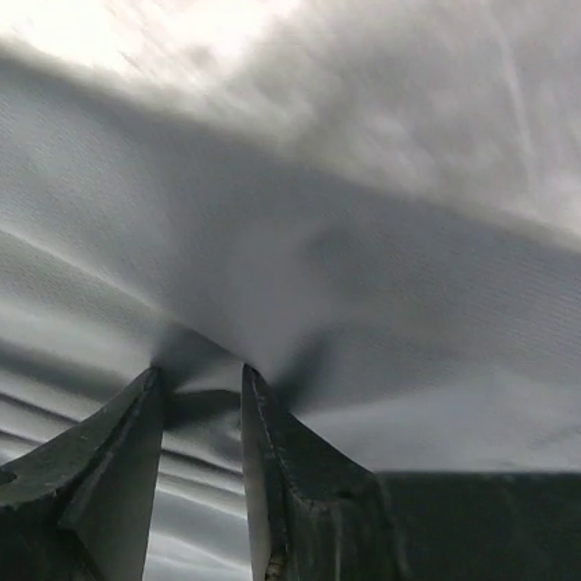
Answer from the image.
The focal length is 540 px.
the grey cloth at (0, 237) left/right of gripper = left
depth reading for the grey cloth (centimetres) = 13.0
